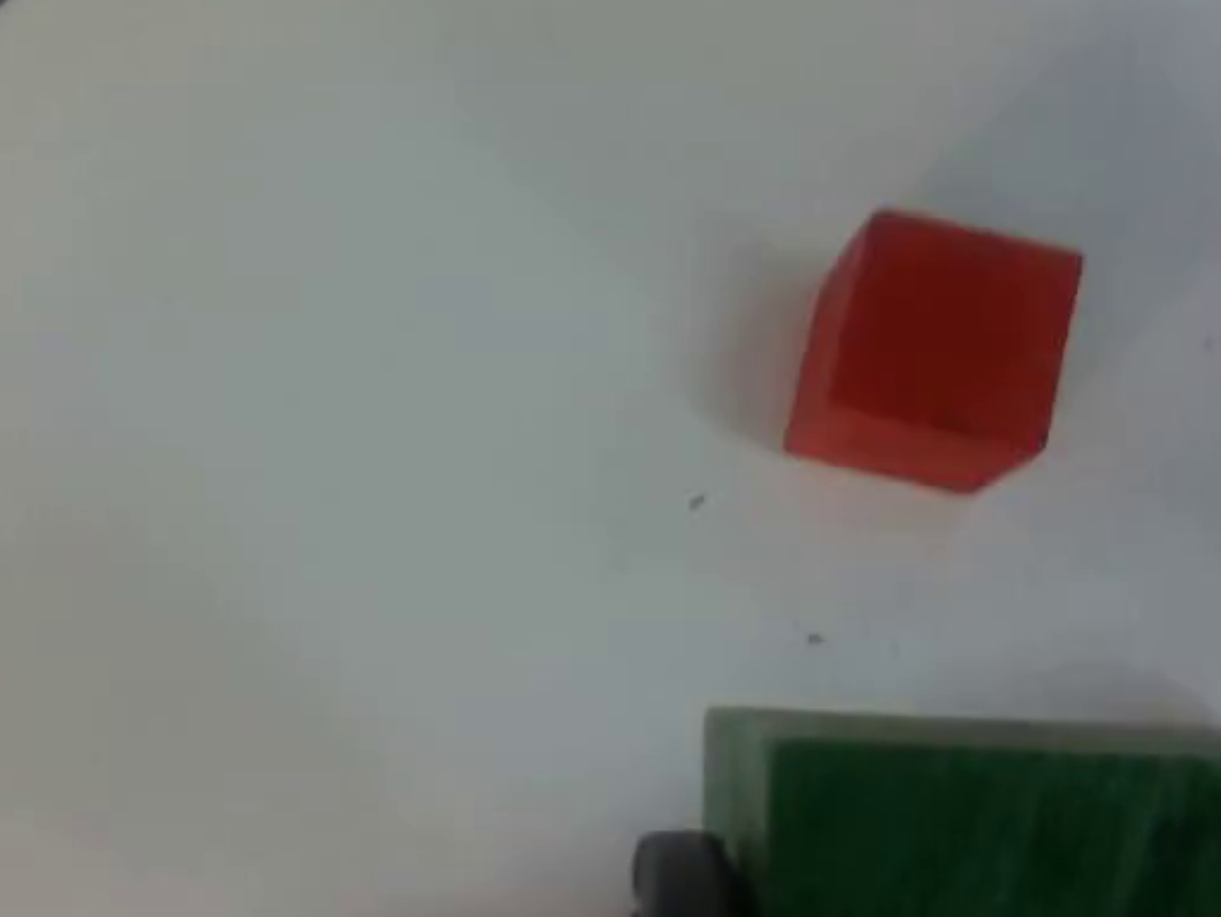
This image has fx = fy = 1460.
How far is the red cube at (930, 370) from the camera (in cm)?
35.2
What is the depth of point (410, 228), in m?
0.39
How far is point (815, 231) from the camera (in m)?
0.38
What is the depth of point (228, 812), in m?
0.36
